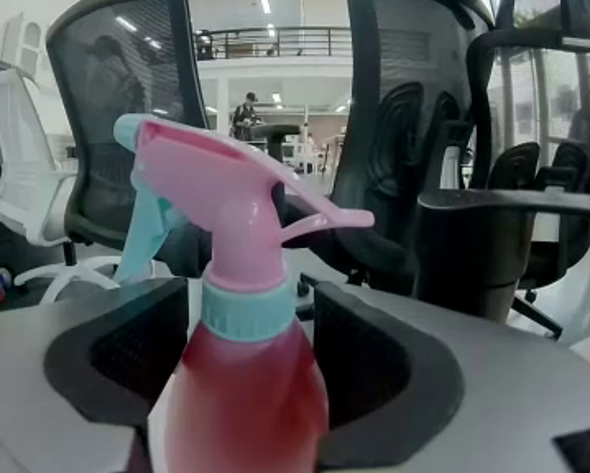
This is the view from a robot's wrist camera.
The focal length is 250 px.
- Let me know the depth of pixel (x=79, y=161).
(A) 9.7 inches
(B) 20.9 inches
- B
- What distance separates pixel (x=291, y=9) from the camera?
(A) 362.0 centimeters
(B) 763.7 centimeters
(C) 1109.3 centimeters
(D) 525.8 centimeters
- A
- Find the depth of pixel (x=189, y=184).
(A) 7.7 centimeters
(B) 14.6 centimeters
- A
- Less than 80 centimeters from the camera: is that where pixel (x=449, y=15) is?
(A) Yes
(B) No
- A
